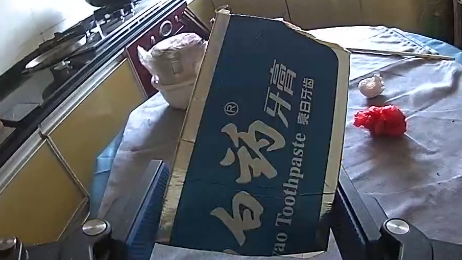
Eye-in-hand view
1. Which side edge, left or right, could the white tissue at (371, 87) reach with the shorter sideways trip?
Right
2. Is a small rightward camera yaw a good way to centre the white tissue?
Yes
